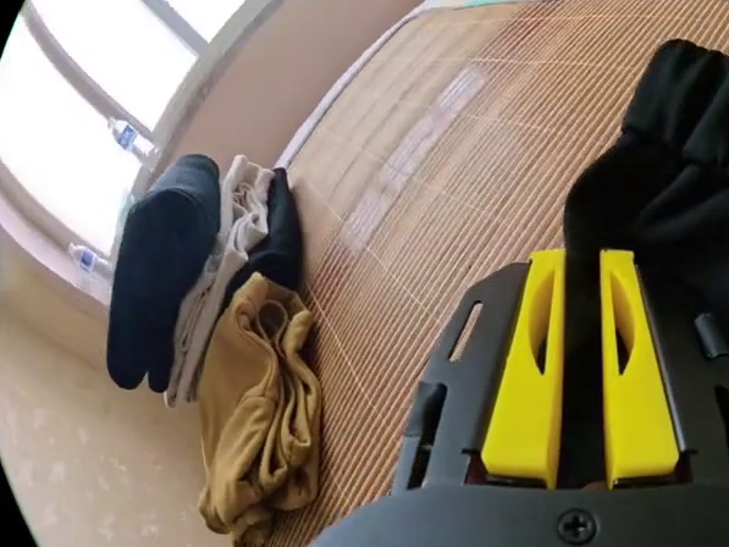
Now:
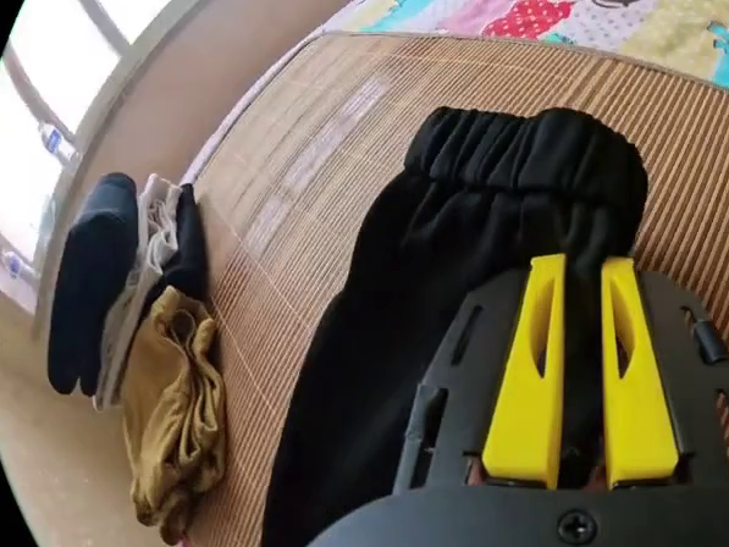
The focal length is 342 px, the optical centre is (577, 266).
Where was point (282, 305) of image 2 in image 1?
[401, 294]
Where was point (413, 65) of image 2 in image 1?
[540, 26]
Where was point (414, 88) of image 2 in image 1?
[548, 46]
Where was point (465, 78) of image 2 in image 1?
[614, 31]
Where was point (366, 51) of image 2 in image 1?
[478, 20]
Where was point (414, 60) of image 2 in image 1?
[540, 21]
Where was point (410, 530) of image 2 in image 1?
on the gripper
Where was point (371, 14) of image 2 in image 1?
out of view
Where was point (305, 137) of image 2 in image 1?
[417, 107]
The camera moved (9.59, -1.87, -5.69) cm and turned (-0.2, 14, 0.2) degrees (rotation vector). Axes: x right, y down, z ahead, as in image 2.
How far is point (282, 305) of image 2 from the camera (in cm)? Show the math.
Match in image 1: (401, 294)
Lens distortion: too large to triangulate
Estimated depth ≈ 27.6 cm
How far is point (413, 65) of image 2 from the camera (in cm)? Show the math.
Match in image 1: (540, 26)
Lens distortion: too large to triangulate
Estimated depth ≈ 39.3 cm
